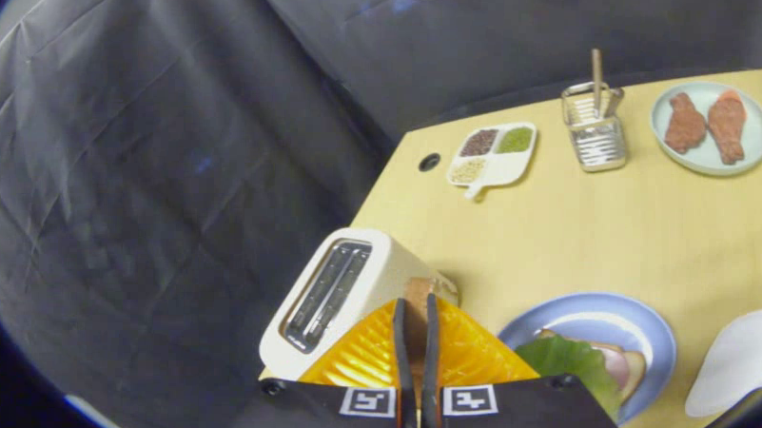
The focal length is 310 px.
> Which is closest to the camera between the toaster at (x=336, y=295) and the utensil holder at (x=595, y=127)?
toaster
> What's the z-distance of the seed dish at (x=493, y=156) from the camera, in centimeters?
55.0
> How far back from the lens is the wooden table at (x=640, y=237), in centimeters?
30.8
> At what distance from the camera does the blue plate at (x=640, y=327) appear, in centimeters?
21.9
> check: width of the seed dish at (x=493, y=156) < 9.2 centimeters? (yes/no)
no
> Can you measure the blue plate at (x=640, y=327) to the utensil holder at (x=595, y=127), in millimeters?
287
